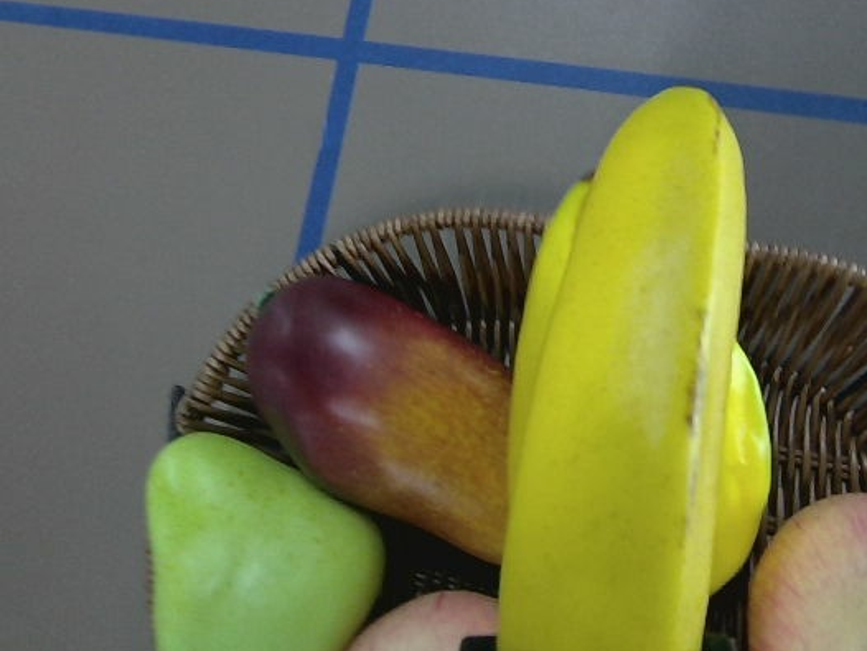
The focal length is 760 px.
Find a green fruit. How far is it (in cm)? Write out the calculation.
Location: (266, 566)
Edge pixels: (150, 547), (381, 547)
Size in pixels = 381 − 150 = 231 px
Real size ≈ 7.3 cm
Distance = focal length × real size / size in pixels = 760 × 7.3 / 231 = 24.0 cm
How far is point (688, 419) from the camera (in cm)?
14.1
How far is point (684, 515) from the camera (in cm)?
13.7
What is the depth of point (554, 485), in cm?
14.1
